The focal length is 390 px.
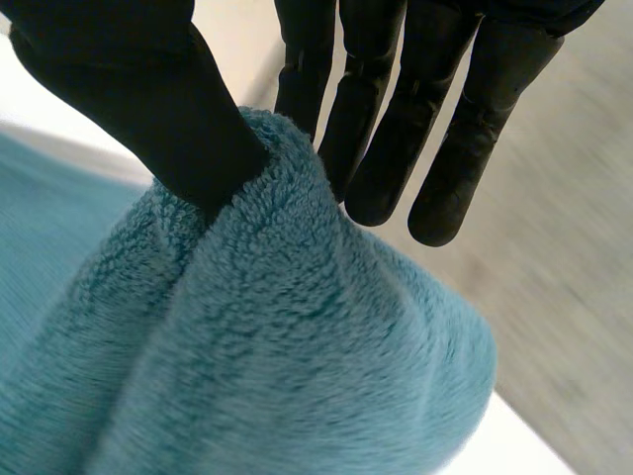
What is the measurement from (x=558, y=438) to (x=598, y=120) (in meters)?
0.41

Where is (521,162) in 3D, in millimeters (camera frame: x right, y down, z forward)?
(298, -102, 552)

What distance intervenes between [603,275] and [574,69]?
0.916ft

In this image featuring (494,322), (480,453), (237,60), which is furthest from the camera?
(237,60)

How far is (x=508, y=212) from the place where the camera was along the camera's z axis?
556 millimetres

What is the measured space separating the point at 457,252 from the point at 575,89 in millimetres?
271

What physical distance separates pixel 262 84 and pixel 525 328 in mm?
690

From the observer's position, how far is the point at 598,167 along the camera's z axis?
1.636ft

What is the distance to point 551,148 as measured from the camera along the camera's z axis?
1.748 ft

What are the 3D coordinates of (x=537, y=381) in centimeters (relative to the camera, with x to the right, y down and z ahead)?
(29.9, 19.6, 51.3)

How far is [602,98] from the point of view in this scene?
1.651ft

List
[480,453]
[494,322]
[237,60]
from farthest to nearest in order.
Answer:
[237,60]
[494,322]
[480,453]

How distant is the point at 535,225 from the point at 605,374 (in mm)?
201

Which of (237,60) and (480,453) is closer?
(480,453)

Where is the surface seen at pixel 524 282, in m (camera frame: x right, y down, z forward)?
(0.292, 0.067, 0.535)

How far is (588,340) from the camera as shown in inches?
19.14

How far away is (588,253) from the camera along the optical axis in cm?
49.5

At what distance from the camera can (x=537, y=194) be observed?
0.54 meters

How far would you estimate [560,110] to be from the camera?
0.53 meters

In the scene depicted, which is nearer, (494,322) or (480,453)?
(480,453)

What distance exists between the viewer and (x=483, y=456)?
1.345 ft

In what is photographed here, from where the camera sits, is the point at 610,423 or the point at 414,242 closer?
the point at 610,423

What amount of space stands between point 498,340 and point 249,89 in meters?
0.68
